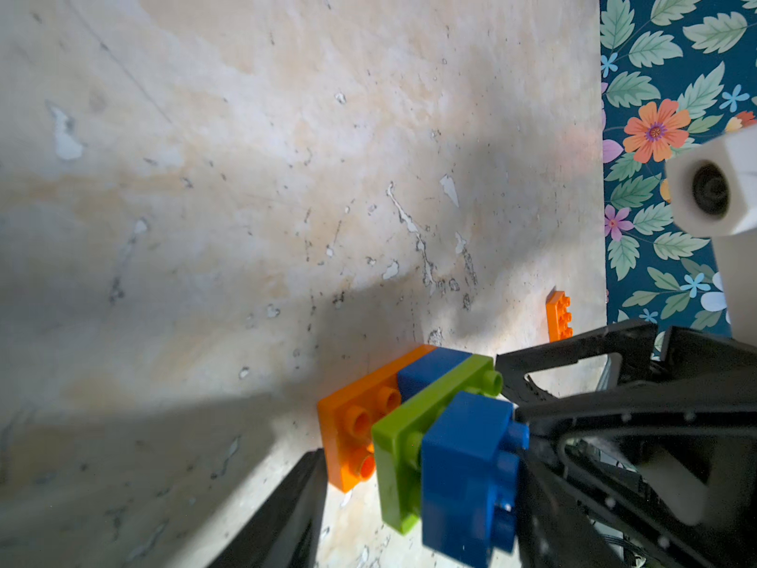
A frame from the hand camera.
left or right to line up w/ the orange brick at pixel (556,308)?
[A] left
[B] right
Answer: [B] right
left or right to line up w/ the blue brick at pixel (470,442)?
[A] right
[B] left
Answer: [A] right
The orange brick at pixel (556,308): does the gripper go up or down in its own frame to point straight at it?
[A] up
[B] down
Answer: [B] down
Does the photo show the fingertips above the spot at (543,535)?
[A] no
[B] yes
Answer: [B] yes
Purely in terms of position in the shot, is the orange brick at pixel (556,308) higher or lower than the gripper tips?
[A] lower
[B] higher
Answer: [B] higher
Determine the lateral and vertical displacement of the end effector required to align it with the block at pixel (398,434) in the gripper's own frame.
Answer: 7 millimetres left, 15 millimetres up
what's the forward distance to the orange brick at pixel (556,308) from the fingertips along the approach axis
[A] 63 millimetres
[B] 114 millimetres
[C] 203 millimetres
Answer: [C] 203 millimetres
